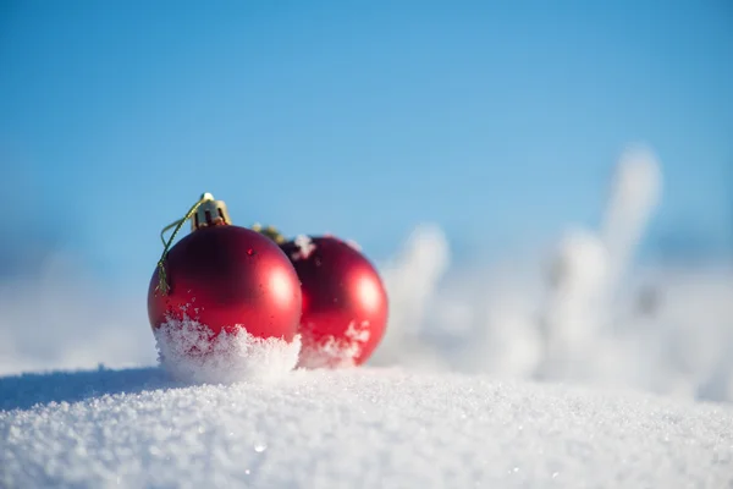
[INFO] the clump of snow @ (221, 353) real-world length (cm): 6
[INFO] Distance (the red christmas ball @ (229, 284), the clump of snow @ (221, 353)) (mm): 27
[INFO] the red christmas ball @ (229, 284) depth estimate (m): 0.37
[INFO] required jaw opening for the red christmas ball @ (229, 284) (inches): 2
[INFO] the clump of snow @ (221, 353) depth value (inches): 14
